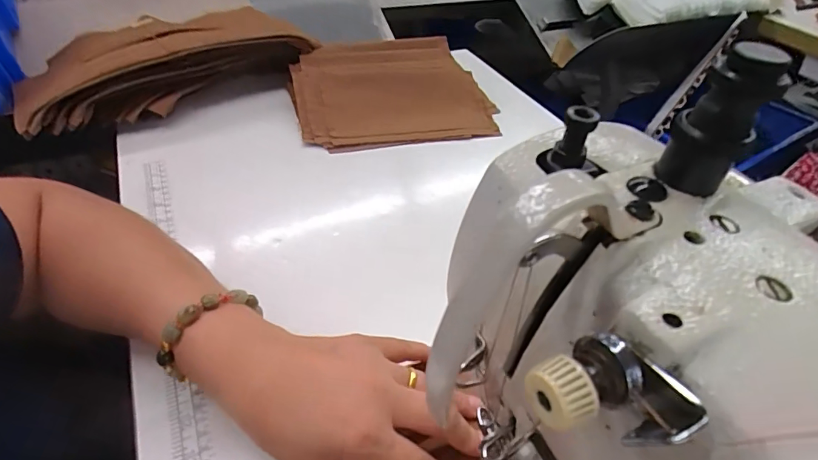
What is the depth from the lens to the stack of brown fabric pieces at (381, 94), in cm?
59.7
